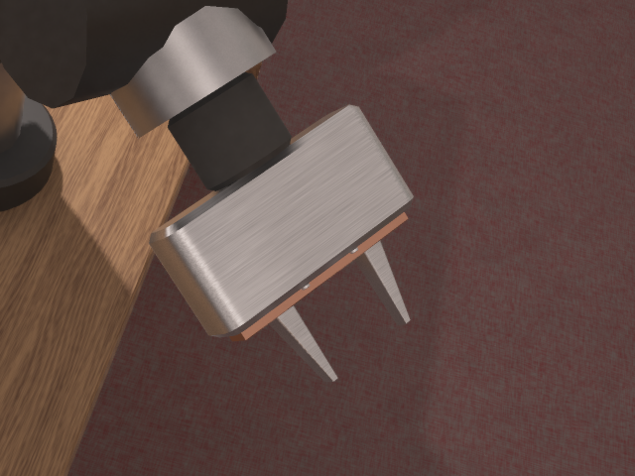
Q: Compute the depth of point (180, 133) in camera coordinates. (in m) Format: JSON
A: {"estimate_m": 0.61}
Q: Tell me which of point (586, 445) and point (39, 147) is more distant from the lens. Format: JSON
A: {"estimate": "point (586, 445)"}
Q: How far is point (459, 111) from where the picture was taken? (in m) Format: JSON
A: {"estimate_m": 2.44}
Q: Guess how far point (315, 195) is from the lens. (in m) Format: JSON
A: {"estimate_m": 0.62}
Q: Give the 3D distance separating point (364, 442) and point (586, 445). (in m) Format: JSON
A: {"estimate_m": 0.37}
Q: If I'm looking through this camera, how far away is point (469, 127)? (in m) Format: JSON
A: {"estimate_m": 2.42}
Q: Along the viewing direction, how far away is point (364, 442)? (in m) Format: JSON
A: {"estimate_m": 1.80}
